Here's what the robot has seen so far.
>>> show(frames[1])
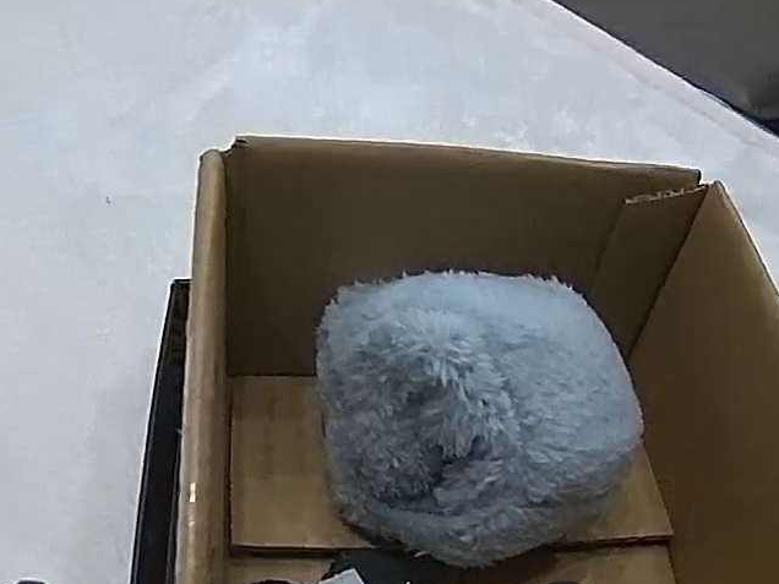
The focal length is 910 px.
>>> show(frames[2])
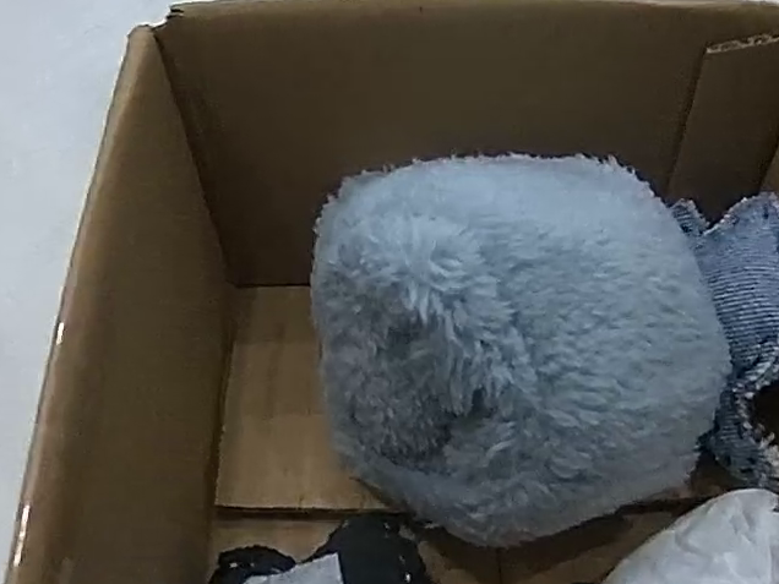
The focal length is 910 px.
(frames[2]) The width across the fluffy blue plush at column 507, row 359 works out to 0.084 meters.
